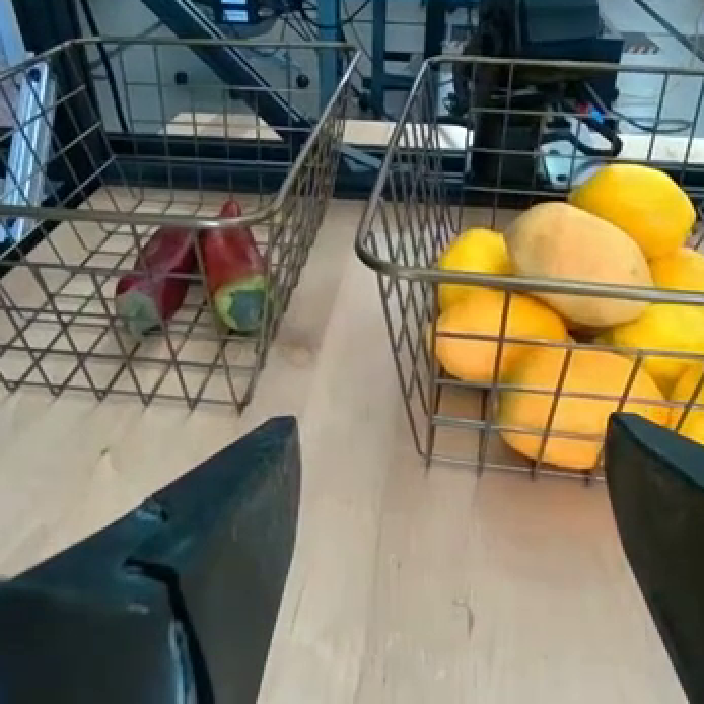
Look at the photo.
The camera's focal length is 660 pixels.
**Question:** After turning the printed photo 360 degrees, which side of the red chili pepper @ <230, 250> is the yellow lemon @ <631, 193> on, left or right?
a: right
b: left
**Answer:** a: right

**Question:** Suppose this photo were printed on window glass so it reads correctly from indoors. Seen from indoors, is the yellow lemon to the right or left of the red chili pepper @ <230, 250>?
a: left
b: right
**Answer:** b: right

